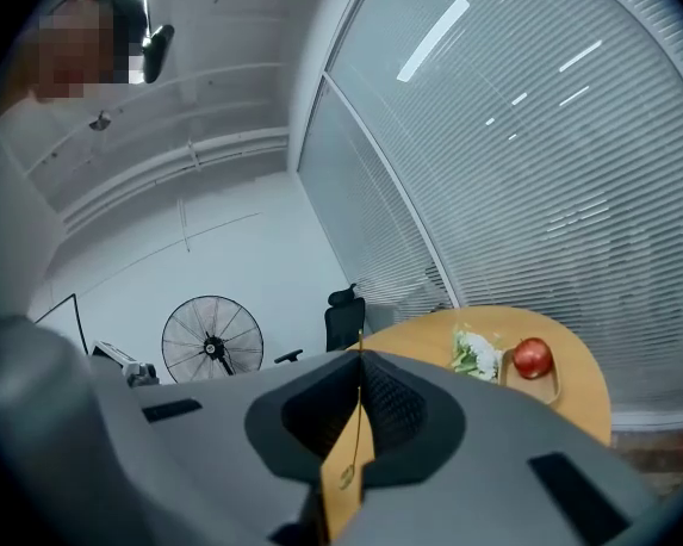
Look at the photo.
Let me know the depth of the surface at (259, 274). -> 1.67 m
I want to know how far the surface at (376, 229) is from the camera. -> 1.09 m
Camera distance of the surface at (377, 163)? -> 0.85 m
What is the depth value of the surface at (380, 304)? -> 1.40 m
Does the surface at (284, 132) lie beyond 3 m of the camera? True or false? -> false
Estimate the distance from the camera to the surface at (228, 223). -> 1.70 m
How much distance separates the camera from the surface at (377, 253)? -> 1.17 m
